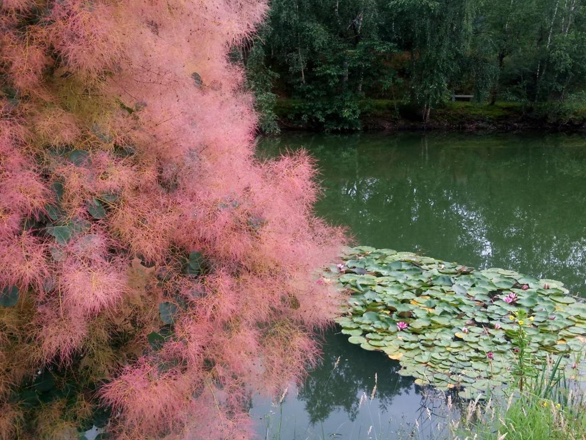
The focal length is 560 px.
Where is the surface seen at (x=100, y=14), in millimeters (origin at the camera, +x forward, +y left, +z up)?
(1471, 517, 550)

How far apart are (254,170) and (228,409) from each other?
34.1 inches

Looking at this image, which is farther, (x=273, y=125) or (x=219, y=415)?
(x=273, y=125)

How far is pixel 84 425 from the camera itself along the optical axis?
1.62 m

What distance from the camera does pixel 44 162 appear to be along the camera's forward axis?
1.46 meters

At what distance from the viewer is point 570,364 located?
10.2 feet

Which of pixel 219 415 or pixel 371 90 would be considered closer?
pixel 219 415

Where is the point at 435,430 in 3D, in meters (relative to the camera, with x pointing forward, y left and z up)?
(2.77, -0.69, -1.02)

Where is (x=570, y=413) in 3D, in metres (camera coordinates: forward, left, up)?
(1.99, -0.96, -0.67)

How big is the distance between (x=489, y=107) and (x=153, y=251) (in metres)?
16.9

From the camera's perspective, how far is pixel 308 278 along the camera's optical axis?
236 centimetres

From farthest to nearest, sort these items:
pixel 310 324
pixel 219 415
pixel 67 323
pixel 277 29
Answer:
pixel 277 29
pixel 310 324
pixel 219 415
pixel 67 323

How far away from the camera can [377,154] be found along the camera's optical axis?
478 inches

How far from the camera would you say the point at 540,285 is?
160 inches

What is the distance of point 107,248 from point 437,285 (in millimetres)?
2913

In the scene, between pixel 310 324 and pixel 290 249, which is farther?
pixel 310 324

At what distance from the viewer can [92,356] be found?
166cm

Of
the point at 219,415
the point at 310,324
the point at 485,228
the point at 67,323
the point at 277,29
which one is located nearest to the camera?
the point at 67,323

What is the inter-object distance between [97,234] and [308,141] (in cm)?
1276

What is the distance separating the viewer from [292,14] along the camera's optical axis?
14.5 m

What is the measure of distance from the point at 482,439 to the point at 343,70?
566 inches

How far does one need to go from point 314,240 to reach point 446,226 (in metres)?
4.58

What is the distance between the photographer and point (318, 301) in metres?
2.33
